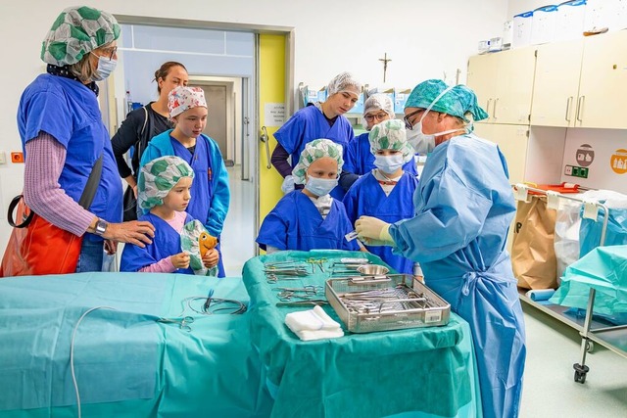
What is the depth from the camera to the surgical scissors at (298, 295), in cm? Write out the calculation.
Edges: (276, 296), (315, 296)
True size across the view: about 11.3 cm
Apparent size = 315 - 276 = 39 px
Focal length: about 470 px
Depth = focal length * true size / apparent size = 470 * 11.3 / 39 = 136.2 cm
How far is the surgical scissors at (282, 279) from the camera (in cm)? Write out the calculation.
Edges: (266, 279), (299, 277)
True size across the view: about 10.9 cm
Apparent size = sqrt((299 - 266)^2 + (279 - 277)^2) = 33 px
Depth = focal length * true size / apparent size = 470 * 10.9 / 33 = 155.2 cm
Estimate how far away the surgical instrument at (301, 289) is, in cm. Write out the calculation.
Edges: (274, 288), (323, 289)
True size across the view: about 14.8 cm
Apparent size = sqrt((323 - 274)^2 + (289 - 288)^2) = 49 px
Depth = focal length * true size / apparent size = 470 * 14.8 / 49 = 142.0 cm
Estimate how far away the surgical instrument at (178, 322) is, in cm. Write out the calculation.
Edges: (157, 318), (191, 329)
True size across the view: about 10.6 cm
Apparent size = sqrt((191 - 157)^2 + (329 - 318)^2) = 36 px
Depth = focal length * true size / apparent size = 470 * 10.6 / 36 = 138.4 cm
